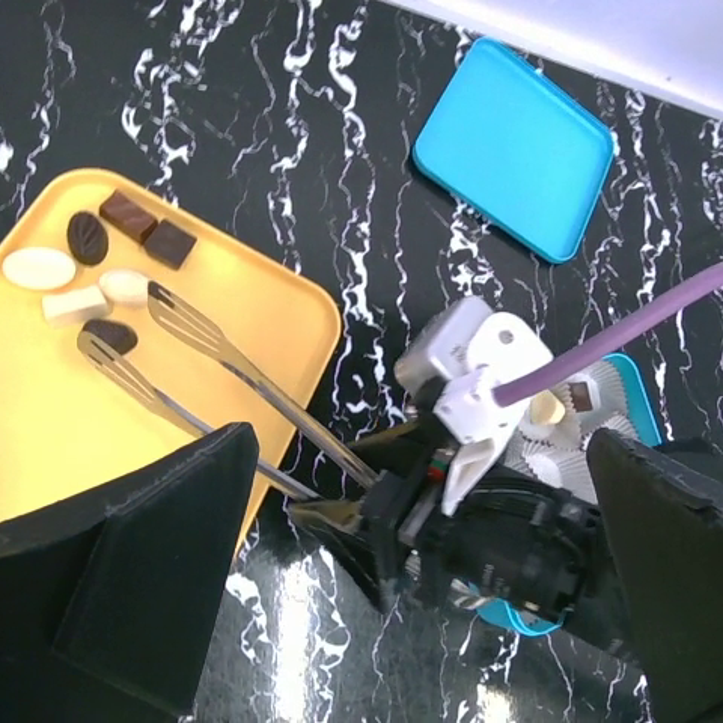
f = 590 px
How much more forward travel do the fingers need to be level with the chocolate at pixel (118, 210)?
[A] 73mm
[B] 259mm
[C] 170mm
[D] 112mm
[B] 259mm
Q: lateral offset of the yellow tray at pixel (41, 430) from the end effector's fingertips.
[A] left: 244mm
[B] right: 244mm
[A] left: 244mm
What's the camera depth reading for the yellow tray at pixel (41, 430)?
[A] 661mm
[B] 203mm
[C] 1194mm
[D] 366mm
[D] 366mm
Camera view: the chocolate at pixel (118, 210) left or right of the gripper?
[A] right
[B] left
[B] left
